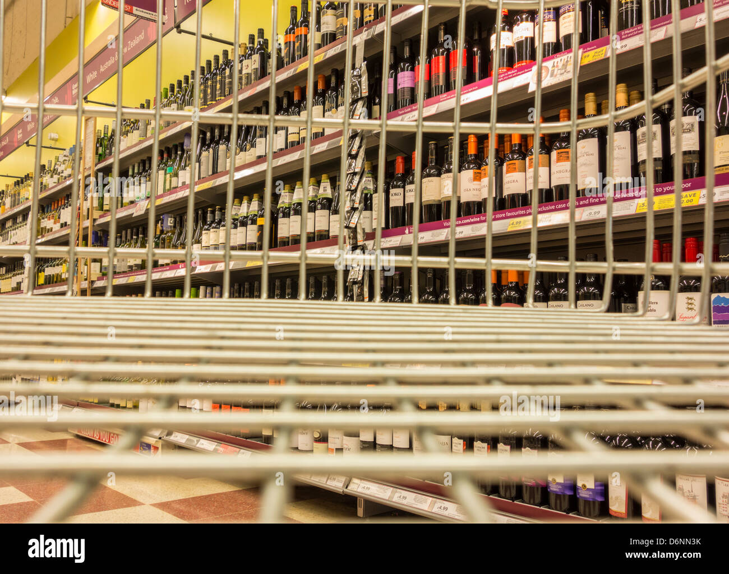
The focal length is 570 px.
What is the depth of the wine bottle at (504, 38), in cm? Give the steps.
Opposite edges: (503, 8), (501, 73)
Actual size ~ 25.5 cm
Apparent size = sqrt((503 - 501)**2 + (73 - 8)**2) = 65 px
Distance = focal length * actual size / apparent size = 570 * 25.5 / 65 = 223.6 cm
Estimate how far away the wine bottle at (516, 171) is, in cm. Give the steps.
Opposite edges: (512, 133), (515, 208)
Actual size ~ 27.1 cm
Apparent size = sqrt((515 - 512)**2 + (208 - 133)**2) = 75 px
Distance = focal length * actual size / apparent size = 570 * 27.1 / 75 = 206.0 cm
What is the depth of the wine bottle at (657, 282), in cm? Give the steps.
Opposite edges: (656, 239), (652, 316)
Actual size ~ 22.0 cm
Apparent size = sqrt((656 - 652)**2 + (316 - 239)**2) = 77 px
Distance = focal length * actual size / apparent size = 570 * 22.0 / 77 = 162.9 cm
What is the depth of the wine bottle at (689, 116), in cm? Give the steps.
Opposite edges: (686, 67), (686, 179)
Actual size ~ 32.5 cm
Apparent size = 179 - 67 = 112 px
Distance = focal length * actual size / apparent size = 570 * 32.5 / 112 = 165.4 cm
